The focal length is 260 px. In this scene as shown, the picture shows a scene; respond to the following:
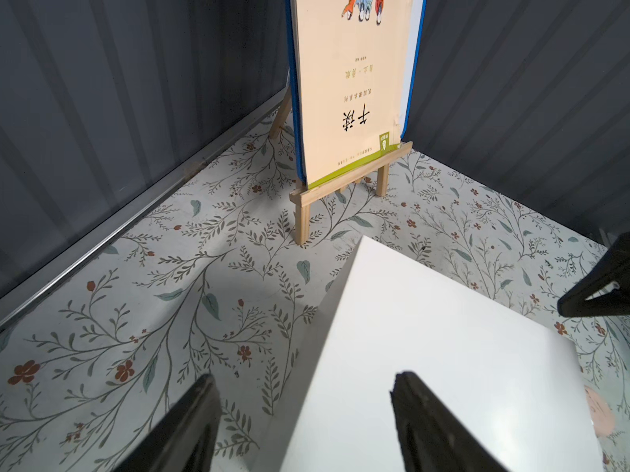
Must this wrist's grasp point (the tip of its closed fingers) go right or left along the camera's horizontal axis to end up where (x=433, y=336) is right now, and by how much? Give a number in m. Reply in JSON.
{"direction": "right", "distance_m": 0.077}

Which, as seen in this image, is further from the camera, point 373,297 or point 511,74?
point 511,74

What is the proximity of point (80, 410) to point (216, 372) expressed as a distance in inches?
4.20

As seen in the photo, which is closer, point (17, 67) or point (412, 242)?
point (17, 67)

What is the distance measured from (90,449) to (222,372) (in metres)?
0.106

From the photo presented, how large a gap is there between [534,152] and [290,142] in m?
0.478

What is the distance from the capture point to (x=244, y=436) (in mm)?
230

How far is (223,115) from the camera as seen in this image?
0.453 m

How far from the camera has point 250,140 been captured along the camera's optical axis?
17.76 inches

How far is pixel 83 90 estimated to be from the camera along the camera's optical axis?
0.238 metres

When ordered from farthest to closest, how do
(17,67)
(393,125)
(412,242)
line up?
(412,242) → (393,125) → (17,67)

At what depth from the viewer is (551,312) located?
1.337 feet

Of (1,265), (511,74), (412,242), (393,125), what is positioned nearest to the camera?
(1,265)

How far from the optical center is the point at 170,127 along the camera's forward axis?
0.356 meters

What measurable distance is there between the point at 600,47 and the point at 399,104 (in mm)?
351

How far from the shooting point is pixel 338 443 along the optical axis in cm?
12.4

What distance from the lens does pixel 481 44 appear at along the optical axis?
1.545 feet

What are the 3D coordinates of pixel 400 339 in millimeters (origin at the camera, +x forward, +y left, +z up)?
(161, -51, -58)

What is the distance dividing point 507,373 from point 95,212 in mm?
422

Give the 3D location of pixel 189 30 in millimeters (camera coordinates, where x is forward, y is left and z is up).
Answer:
(313, 152, 232)

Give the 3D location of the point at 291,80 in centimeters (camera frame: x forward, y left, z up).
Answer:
(23.8, 2.2, 13.1)

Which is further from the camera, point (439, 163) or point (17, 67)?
point (439, 163)

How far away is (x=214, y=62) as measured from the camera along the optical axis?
0.375 metres

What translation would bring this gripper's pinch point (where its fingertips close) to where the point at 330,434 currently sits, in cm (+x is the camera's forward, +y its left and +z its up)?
(3.0, -1.1, -3.7)

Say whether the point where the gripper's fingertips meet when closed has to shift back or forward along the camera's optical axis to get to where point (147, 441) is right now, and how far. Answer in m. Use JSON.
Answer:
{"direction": "back", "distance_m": 0.031}

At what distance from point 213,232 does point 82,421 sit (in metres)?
0.201

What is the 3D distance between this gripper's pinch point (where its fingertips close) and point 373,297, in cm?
8.9
